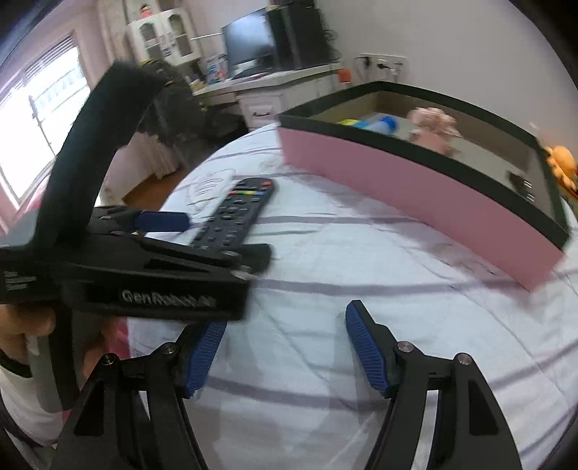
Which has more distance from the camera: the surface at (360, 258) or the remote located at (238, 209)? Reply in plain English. That's the remote located at (238, 209).
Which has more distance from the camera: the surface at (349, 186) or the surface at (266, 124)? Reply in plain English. That's the surface at (266, 124).
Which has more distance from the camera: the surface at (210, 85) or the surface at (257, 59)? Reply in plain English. That's the surface at (210, 85).
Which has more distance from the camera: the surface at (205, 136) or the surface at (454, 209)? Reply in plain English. That's the surface at (205, 136).
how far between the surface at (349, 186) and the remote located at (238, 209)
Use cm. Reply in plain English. My estimate is 10.0 cm.
